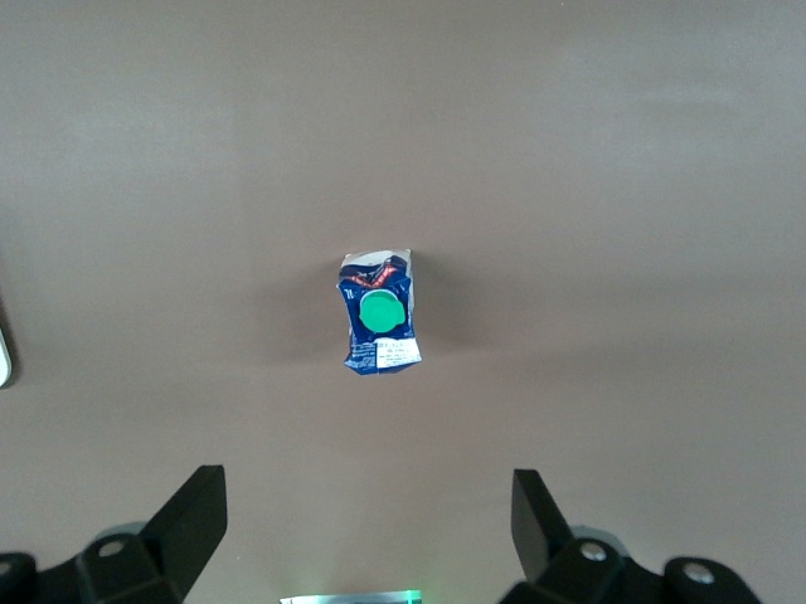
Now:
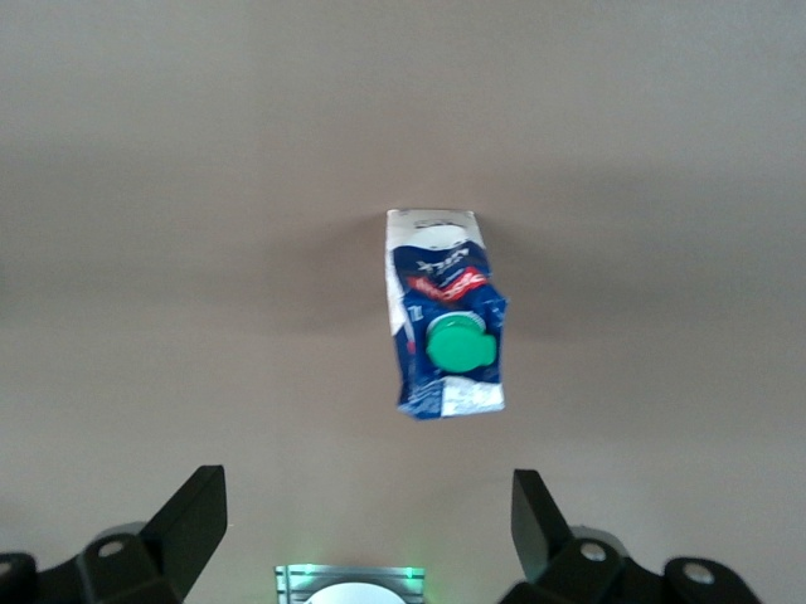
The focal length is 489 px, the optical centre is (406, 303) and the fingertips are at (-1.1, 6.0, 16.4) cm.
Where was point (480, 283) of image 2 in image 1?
[393, 271]
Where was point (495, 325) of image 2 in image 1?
[403, 296]
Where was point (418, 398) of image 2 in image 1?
[358, 354]
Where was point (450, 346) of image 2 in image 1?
[373, 312]
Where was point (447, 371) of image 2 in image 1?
[376, 333]
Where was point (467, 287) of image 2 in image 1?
[386, 276]
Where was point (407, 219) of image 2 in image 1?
[356, 255]
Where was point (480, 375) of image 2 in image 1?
[398, 333]
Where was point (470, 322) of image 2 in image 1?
[386, 295]
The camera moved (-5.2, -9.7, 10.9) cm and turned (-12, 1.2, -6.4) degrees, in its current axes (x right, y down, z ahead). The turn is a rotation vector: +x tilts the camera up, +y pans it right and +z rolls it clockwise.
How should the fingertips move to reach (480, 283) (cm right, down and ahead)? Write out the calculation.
Match in image 1: (393, 271)
Lens distortion: small
With the camera's turn undone = (393, 271) rotated by (12, -1.2, 6.4) degrees = (392, 163)
Disparity in y = 163 - 283 = -120 px
Pixels from centre = 163 - 303 = -140 px
Depth = (focal length * move down - pixels from centre * move ahead) / disparity = (489 * (-9.7) - (-140) * 10.9) / (-120) = (-4743.3 - (-1526)) / (-120) = -3217.3 / (-120) = 26.8 cm
Right of the camera = (x - centre x) * depth / focal length = (480 - 406) * 26.8 / 489 = 4.1 cm
Down from the camera = (y - centre y) * depth / focal length = (283 - 303) * 26.8 / 489 = -1.1 cm
Offset = (right, down, depth) - fingertips = (4.1, -1.1, 26.8) - (-1.1, 6.0, 16.4) = (5.2, -7.1, 10.4) cm
Between the fingers? no
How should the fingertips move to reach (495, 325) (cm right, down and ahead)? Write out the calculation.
Match in image 1: (403, 296)
Lens distortion: small
With the camera's turn undone = (403, 296) rotated by (12, -1.2, 6.4) degrees = (399, 191)
Disparity in y = 191 - 325 = -134 px
Pixels from centre = 191 - 303 = -112 px
Depth = (focal length * move down - pixels from centre * move ahead) / disparity = (489 * (-9.7) - (-112) * 10.9) / (-134) = (-4743.3 - (-1220.8)) / (-134) = -3522.5 / (-134) = 26.3 cm
Right of the camera = (x - centre x) * depth / focal length = (495 - 406) * 26.3 / 489 = 4.8 cm
Down from the camera = (y - centre y) * depth / focal length = (325 - 303) * 26.3 / 489 = 1.2 cm
Offset = (right, down, depth) - fingertips = (4.8, 1.2, 26.3) - (-1.1, 6.0, 16.4) = (5.9, -4.8, 9.9) cm
Between the fingers? no
